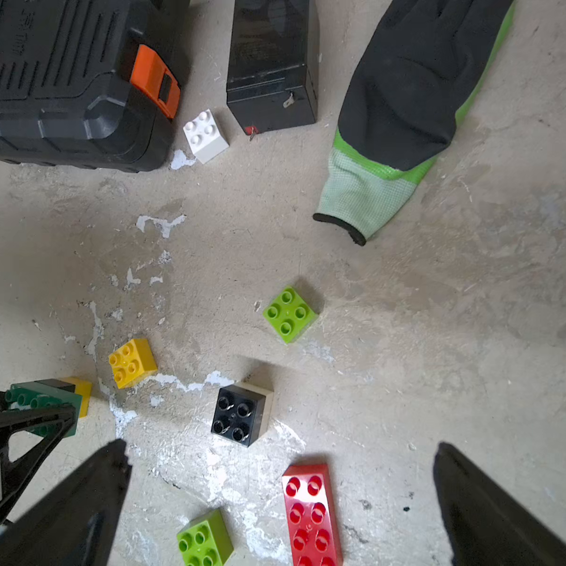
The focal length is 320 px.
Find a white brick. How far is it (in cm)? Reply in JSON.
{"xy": [205, 135], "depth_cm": 30.3}
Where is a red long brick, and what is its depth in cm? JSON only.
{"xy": [312, 515], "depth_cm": 22.2}
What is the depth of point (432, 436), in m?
0.226
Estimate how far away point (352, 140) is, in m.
0.251
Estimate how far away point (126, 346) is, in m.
0.292
